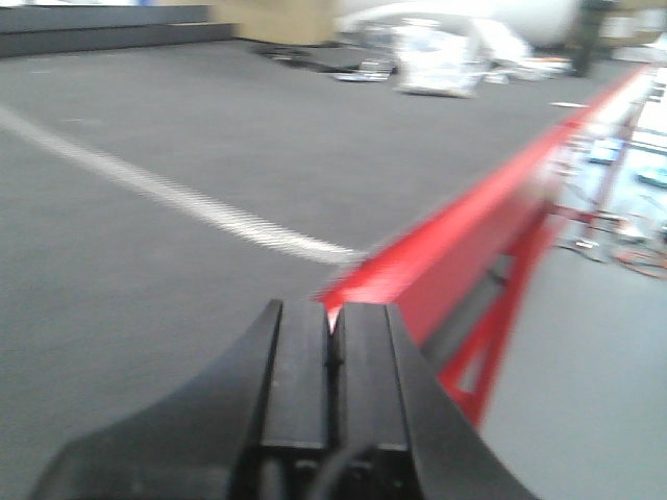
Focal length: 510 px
Along the camera's viewing axis, point (646, 266) is 88.6 inches out.
The distance from point (361, 382) to point (646, 266) is 101.4 inches.
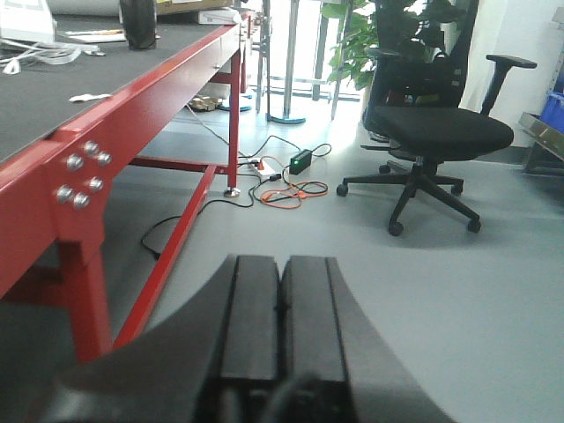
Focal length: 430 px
Along the camera's viewing axis, point (36, 230) is 16.9 inches out.
The distance from point (95, 364) to point (312, 190) is 82.5 inches.
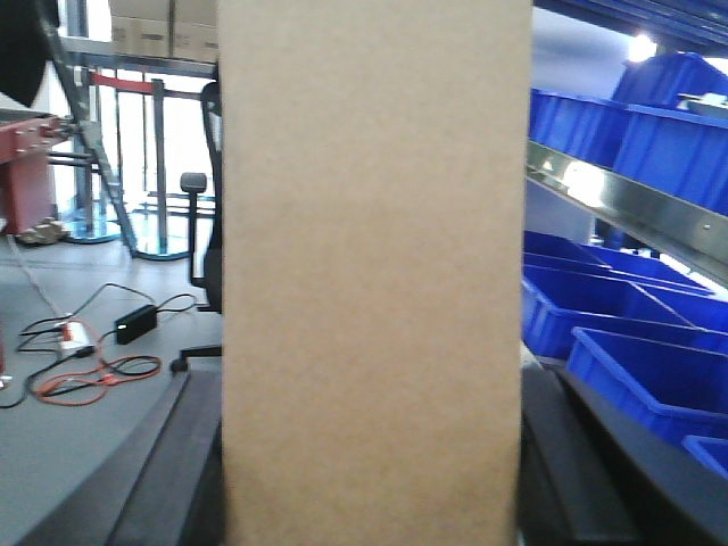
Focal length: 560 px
Along the camera's viewing axis, point (97, 380) is 75.4 inches out.
The distance from point (97, 380) to point (207, 445) is 81.4 inches.
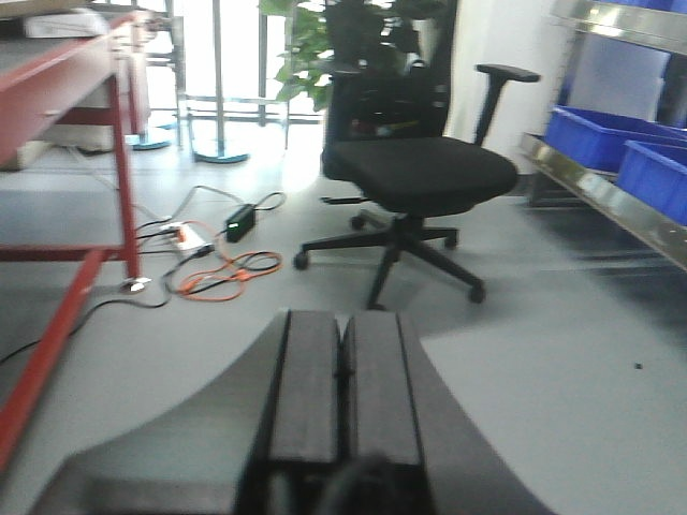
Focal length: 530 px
Along the camera's viewing axis, point (315, 290) is 69.2 inches out.
The distance from point (404, 364) to point (411, 266) is 74.4 inches.
